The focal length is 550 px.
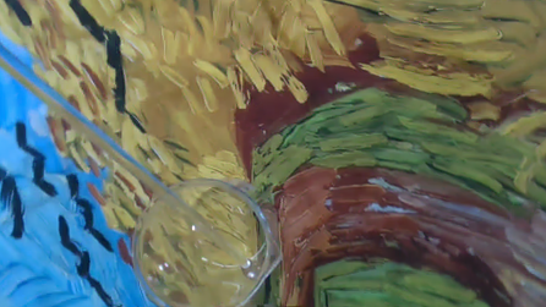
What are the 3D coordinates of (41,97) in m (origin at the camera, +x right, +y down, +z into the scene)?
(-0.204, -0.049, 0.488)

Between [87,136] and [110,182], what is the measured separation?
0.046m

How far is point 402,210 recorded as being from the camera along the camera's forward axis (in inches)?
18.45

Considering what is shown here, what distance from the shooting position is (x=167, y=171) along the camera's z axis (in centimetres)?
48.2

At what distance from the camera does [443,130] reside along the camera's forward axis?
46.7cm

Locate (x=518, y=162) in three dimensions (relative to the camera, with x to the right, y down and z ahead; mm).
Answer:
(204, 7, 462)

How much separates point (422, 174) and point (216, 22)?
8.61 inches

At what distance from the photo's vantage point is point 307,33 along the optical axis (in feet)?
1.549

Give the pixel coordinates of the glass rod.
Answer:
(71, 115)

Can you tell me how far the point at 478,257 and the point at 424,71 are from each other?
0.532 feet

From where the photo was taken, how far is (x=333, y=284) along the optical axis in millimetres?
473

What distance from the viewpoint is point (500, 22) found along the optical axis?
1.518ft

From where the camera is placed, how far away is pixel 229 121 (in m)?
0.478

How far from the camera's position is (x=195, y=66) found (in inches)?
18.84

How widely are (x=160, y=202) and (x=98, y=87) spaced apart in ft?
0.375
